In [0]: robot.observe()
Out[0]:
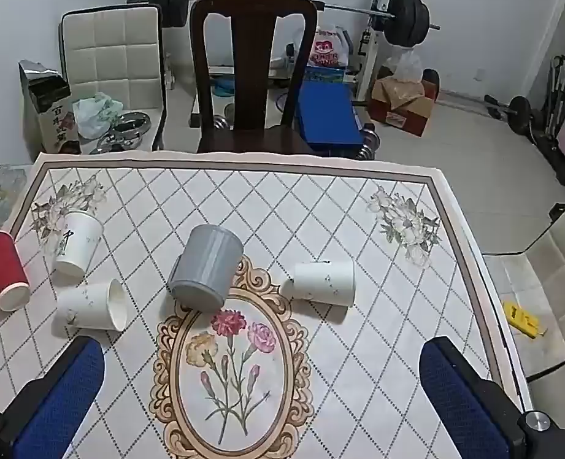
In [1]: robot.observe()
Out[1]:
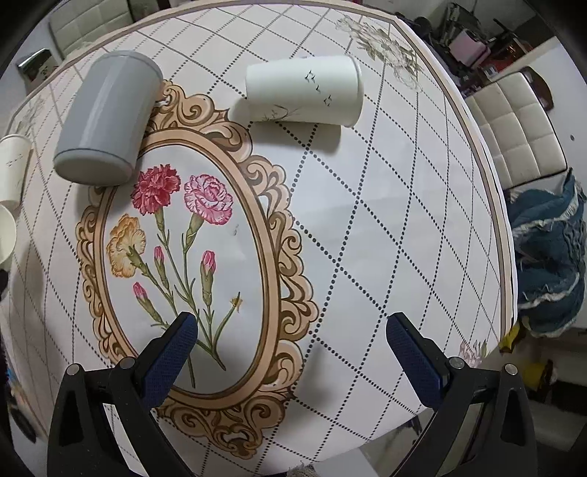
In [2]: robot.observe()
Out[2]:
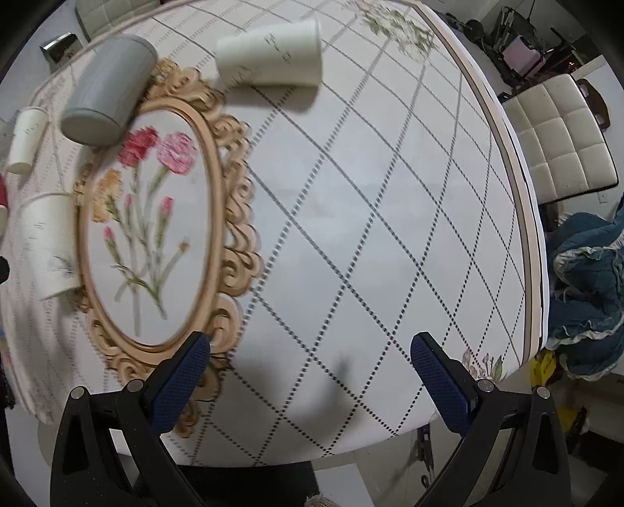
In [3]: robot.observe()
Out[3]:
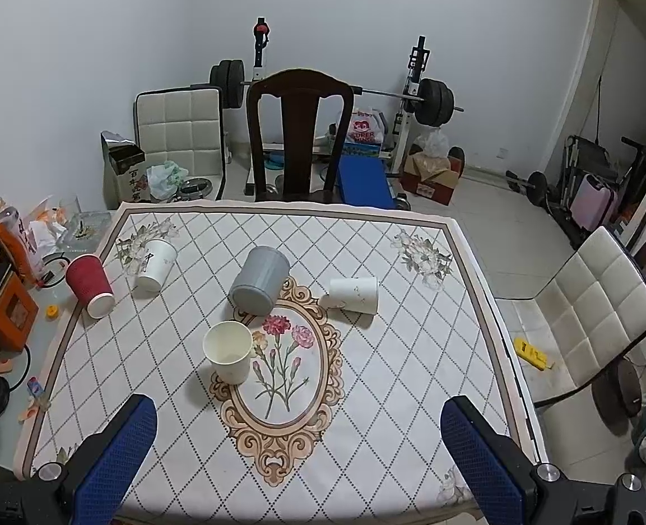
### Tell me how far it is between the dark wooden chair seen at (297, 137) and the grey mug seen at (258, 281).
93.8 centimeters.

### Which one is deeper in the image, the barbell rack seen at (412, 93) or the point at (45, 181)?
The barbell rack seen at (412, 93).

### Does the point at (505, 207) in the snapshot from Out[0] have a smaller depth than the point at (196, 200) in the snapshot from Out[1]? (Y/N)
N.

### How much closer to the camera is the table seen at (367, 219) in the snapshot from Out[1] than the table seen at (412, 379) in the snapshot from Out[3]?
35.5 centimeters.

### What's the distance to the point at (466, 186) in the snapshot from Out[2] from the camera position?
19.8 centimeters.

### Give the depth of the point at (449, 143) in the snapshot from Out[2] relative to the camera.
19.8 centimeters.

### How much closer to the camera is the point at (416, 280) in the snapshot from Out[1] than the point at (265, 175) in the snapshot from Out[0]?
52.7 centimeters.

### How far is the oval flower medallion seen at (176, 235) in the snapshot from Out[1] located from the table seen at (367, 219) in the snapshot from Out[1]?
16.1 centimeters.

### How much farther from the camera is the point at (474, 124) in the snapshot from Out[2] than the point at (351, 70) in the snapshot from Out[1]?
8.0 centimeters.

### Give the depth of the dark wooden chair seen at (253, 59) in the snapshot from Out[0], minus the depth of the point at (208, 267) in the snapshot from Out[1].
101.6 centimeters.

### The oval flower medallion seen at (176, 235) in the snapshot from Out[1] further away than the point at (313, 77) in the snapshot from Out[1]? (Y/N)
Y.

